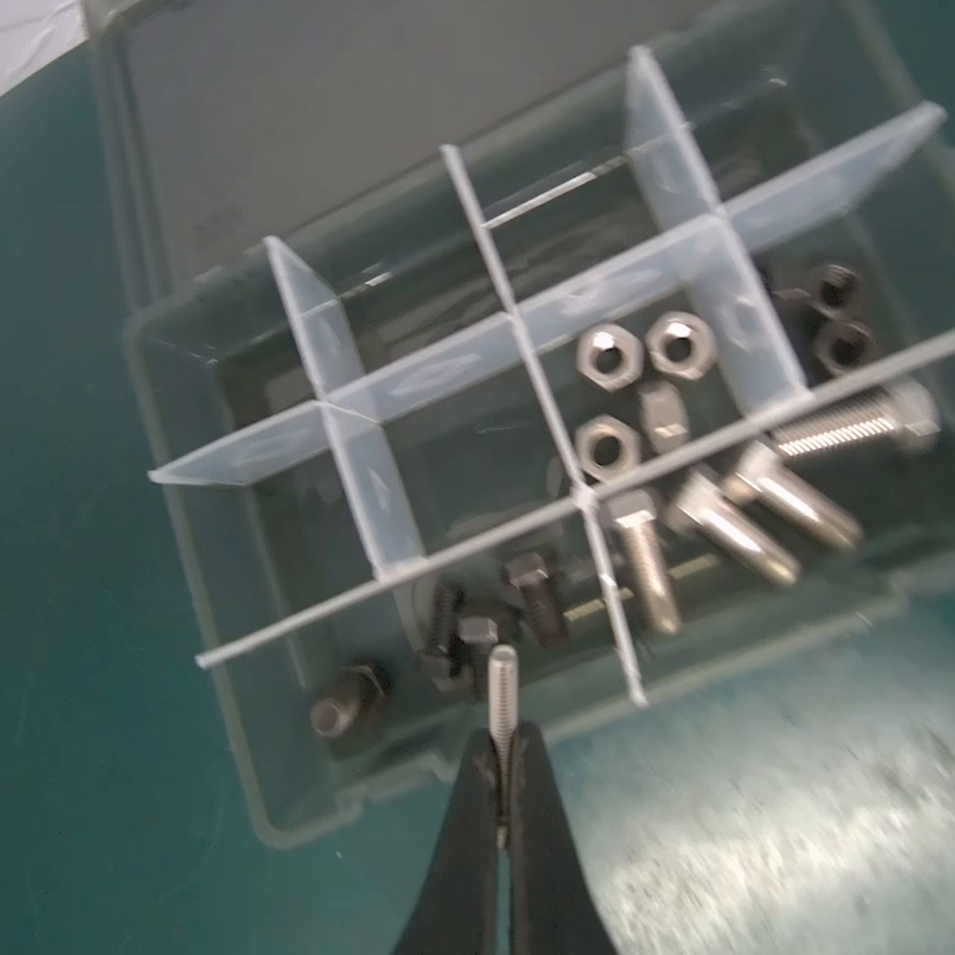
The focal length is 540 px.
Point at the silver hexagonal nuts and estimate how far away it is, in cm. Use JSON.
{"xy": [616, 376], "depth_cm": 21.6}
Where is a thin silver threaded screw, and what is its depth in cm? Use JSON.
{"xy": [503, 686], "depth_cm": 10.0}
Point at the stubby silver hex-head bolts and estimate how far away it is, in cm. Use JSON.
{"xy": [718, 523], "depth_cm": 19.8}
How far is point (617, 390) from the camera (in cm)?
22.5
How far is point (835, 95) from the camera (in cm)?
20.2
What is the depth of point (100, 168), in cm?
28.7
